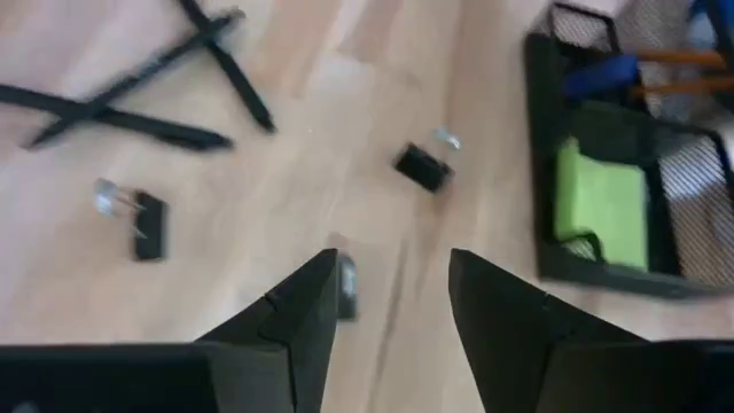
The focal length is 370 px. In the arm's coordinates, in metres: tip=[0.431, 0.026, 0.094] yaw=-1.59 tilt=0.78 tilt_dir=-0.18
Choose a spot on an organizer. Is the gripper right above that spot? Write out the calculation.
Organizer: pixel (677, 150)
Where the gripper would land: (356, 311)
Offset right in the picture ~ 0.218 m
Offset up in the picture ~ 0.108 m
Picture right, in the arm's axes = (cos(yaw), sin(yaw)) = (cos(-1.59), sin(-1.59)) = (-0.019, -1.000)
Picture up, in the arm's axes = (-sin(yaw), cos(yaw)) = (1.000, -0.019)
Move = offset right * picture right + offset up * picture up = 0.218 * (-0.019, -1.000) + 0.108 * (1.000, -0.019) = (0.104, -0.220) m
Target = tip + move = (0.431, 0.026) + (0.104, -0.220) = (0.535, -0.194) m
Length of the move = sqrt(0.104**2 + (-0.220)**2) = 0.243 m
Lined up (within 0.02 m)? 0.243 >= 0.02, so no
